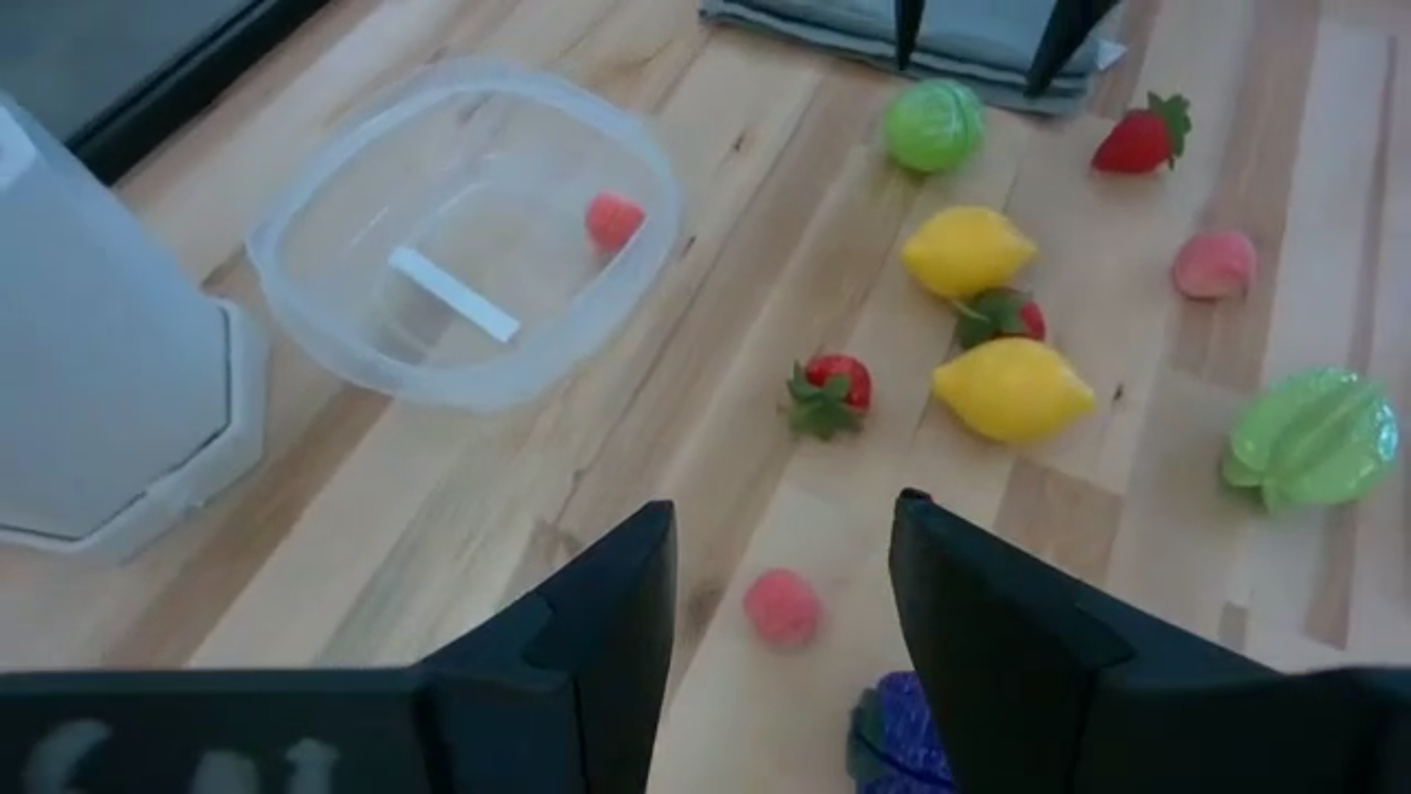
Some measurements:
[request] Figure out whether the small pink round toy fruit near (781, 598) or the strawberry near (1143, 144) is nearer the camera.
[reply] Of the two, the strawberry near (1143, 144) and the small pink round toy fruit near (781, 598), the one nearest the camera is the small pink round toy fruit.
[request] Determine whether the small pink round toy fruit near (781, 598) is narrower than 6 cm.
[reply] Yep.
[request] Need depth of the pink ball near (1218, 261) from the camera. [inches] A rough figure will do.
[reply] From the viewpoint of this photo, the pink ball near (1218, 261) is 13 in away.
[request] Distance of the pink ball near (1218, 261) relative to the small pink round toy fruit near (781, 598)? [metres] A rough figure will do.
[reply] The estimated distance from the pink ball near (1218, 261) to the small pink round toy fruit near (781, 598) is 0.26 m.
